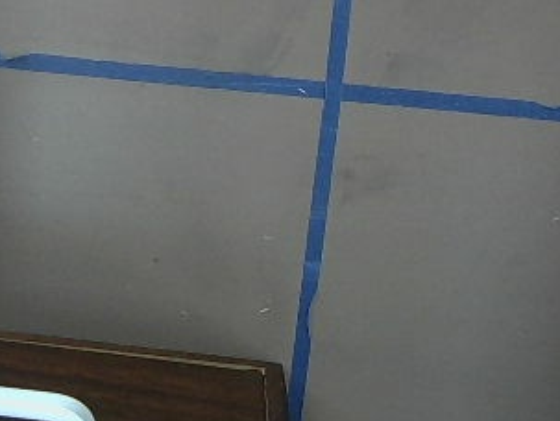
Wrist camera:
the spot at (x=322, y=384) depth (from camera) (metres): 0.527
the spot at (x=102, y=137) depth (metres): 0.490
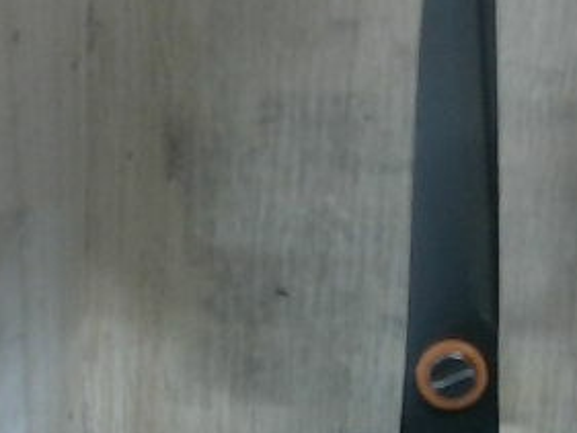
the spot at (x=124, y=136) depth (from camera) (metres): 0.171
the spot at (x=13, y=115) depth (metres): 0.147
